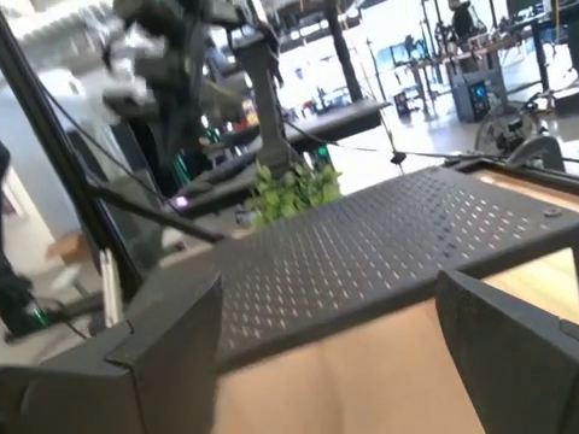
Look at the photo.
(1) Where along the depth axis is the spot at pixel (220, 293), counting from the camera?
Options: 10.0 cm | 6.3 cm
Solution: 10.0 cm
(2) Where along the depth axis is the spot at pixel (361, 294), counting from the camera?
Options: 12.0 cm | 22.9 cm
Solution: 22.9 cm
(3) Where along the depth axis is the spot at pixel (338, 175), counting from the camera?
Options: 140.1 cm | 39.2 cm | 59.9 cm | 91.6 cm
Solution: 59.9 cm
